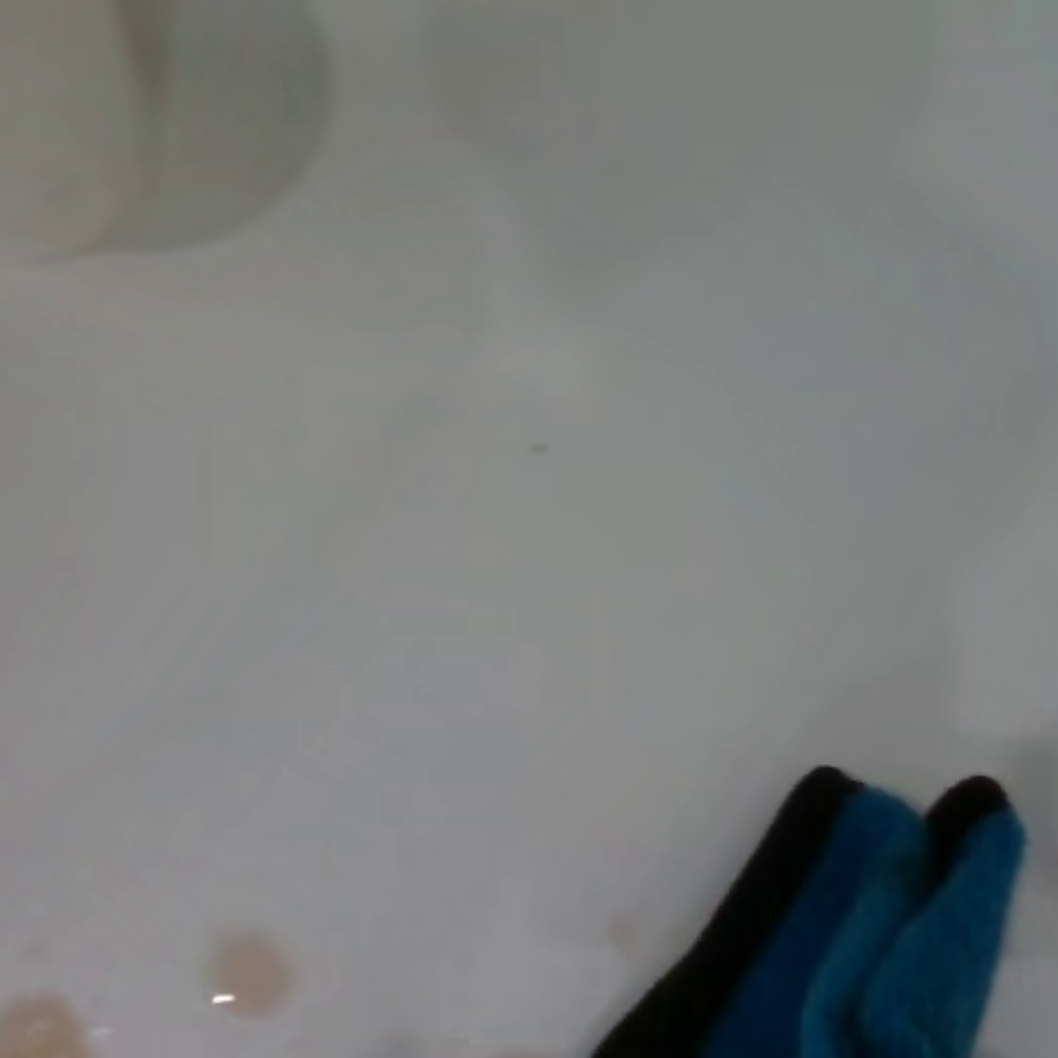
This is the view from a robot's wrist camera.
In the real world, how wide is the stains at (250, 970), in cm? 1.4 cm.
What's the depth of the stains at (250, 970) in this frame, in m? 0.230 m.
